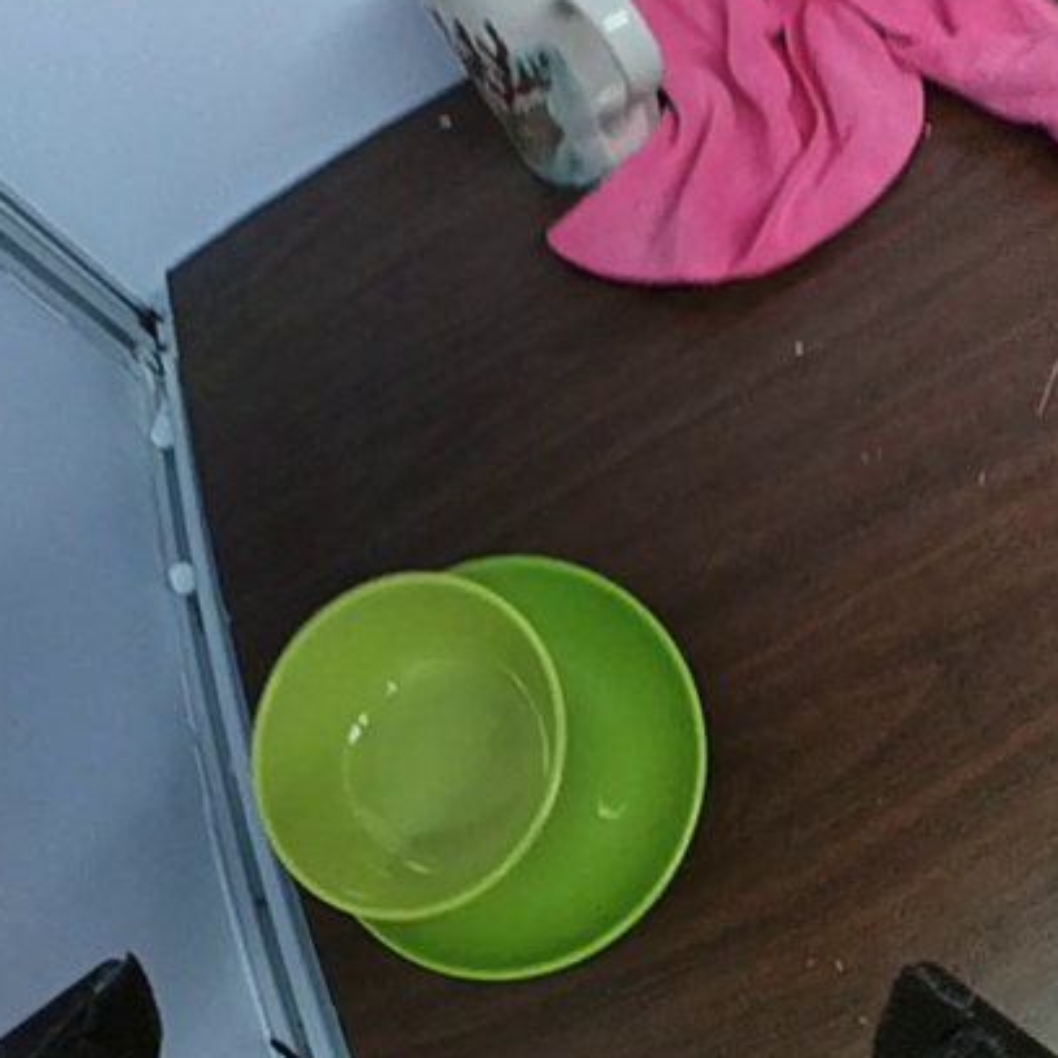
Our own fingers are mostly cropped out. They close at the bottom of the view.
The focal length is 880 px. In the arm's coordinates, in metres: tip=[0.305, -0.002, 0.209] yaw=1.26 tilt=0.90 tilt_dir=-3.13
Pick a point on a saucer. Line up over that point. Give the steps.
Saucer: at (604, 859)
Going straight down, the gripper lands at: (741, 965)
Error right in the image ≈ -0.045 m
Error up in the image ≈ 0.039 m
Image right, in the arm's axes = (cos(yaw), sin(yaw)) = (cos(1.26), sin(1.26)) = (0.306, 0.952)
Image up, in the arm's axes = (-sin(yaw), cos(yaw)) = (-0.952, 0.306)
Move = error right * image right + error up * image up = -0.045 * (0.306, 0.952) + 0.039 * (-0.952, 0.306) = (-0.051, -0.031) m
Target = tip + move = (0.305, -0.002) + (-0.051, -0.031) = (0.254, -0.033) m
Distance to move = sqrt((-0.051)^2 + (-0.031)^2) = 0.060 m
Already lined up (within 0.02 m)? 0.060 >= 0.02, so no
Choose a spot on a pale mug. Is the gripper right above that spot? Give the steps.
Pale mug: at (541, 22)
Going straight down, the gripper lands at: (741, 965)
Error right in the image ≈ -0.023 m
Error up in the image ≈ 0.338 m
Image right, in the arm's axes = (cos(yaw), sin(yaw)) = (cos(1.26), sin(1.26)) = (0.306, 0.952)
Image up, in the arm's axes = (-sin(yaw), cos(yaw)) = (-0.952, 0.306)
Move = error right * image right + error up * image up = -0.023 * (0.306, 0.952) + 0.338 * (-0.952, 0.306) = (-0.329, 0.082) m
Target = tip + move = (0.305, -0.002) + (-0.329, 0.082) = (-0.024, 0.080) m
Distance to move = sqrt((-0.329)^2 + 0.082^2) = 0.339 m
Lined up (within 0.02 m)? 0.339 >= 0.02, so no
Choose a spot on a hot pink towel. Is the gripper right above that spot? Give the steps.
Hot pink towel: at (801, 55)
Going straight down, the gripper lands at: (741, 965)
Error right in the image ≈ 0.082 m
Error up in the image ≈ 0.397 m
Image right, in the arm's axes = (cos(yaw), sin(yaw)) = (cos(1.26), sin(1.26)) = (0.306, 0.952)
Image up, in the arm's axes = (-sin(yaw), cos(yaw)) = (-0.952, 0.306)
Move = error right * image right + error up * image up = 0.082 * (0.306, 0.952) + 0.397 * (-0.952, 0.306) = (-0.353, 0.200) m
Target = tip + move = (0.305, -0.002) + (-0.353, 0.200) = (-0.048, 0.198) m
Distance to move = sqrt((-0.353)^2 + 0.200^2) = 0.406 m
Lined up (within 0.02 m)? 0.406 >= 0.02, so no
